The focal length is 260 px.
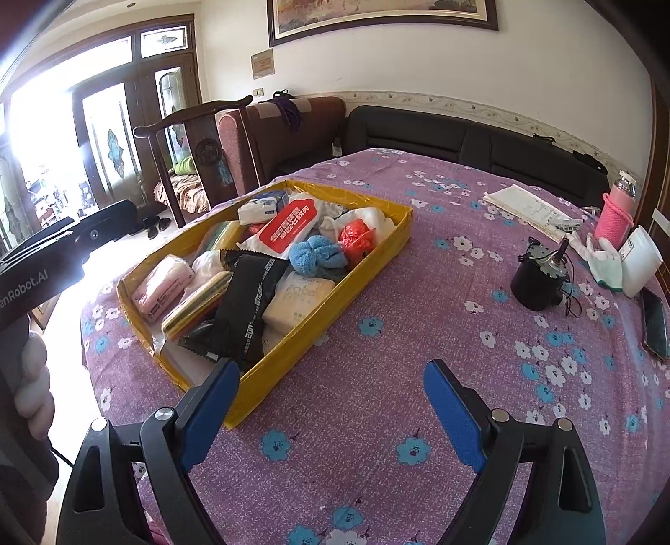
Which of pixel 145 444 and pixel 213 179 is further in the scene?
pixel 213 179

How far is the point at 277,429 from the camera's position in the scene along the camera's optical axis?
0.162m

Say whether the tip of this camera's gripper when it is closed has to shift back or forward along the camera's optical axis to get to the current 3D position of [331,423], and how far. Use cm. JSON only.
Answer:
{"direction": "forward", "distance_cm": 3.6}

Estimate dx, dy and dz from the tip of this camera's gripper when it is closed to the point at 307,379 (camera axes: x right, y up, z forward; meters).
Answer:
(-0.020, -0.034, 0.064)

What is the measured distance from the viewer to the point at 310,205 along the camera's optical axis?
0.982 ft

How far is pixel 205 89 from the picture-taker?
2207 millimetres

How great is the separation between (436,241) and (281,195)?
219 mm

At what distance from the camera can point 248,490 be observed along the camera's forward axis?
126 millimetres

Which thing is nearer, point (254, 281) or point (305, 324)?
point (305, 324)

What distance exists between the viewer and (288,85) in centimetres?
176.0

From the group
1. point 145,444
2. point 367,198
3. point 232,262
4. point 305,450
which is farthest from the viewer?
point 367,198

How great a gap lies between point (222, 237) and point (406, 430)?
288 mm

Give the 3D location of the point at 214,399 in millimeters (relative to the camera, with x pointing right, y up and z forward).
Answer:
(-43, -40, 81)

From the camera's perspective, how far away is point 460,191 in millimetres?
465

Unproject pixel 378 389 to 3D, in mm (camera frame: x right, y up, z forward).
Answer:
(36, -76, 184)

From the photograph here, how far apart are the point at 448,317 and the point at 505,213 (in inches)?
12.62

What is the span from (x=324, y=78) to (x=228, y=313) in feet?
7.238

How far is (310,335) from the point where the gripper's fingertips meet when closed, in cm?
7.2

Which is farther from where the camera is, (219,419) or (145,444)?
(219,419)

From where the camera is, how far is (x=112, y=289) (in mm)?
270

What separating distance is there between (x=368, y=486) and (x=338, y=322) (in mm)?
144

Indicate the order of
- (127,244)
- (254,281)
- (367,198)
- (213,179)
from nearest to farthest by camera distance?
(254,281) → (367,198) → (213,179) → (127,244)

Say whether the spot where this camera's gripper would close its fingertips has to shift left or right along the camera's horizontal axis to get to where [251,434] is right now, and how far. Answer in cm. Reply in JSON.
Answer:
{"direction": "left", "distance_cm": 5.9}

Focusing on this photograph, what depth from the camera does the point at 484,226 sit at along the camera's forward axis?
354 mm

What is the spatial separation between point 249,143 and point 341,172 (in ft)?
1.731

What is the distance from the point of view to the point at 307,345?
7.92 inches

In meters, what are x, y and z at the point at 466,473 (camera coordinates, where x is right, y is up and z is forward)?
(0.093, -0.126, 0.125)
